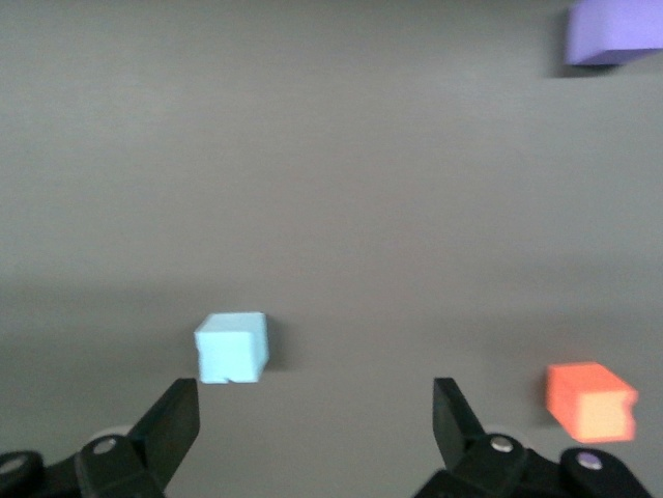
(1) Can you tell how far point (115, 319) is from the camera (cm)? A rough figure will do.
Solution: 49 centimetres
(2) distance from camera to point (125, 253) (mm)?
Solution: 471 millimetres
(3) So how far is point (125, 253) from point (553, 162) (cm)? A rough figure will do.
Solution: 51 centimetres
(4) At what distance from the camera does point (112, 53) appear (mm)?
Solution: 427 millimetres
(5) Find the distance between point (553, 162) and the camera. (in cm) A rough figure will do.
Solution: 45 centimetres
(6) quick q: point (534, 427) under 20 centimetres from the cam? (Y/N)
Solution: N
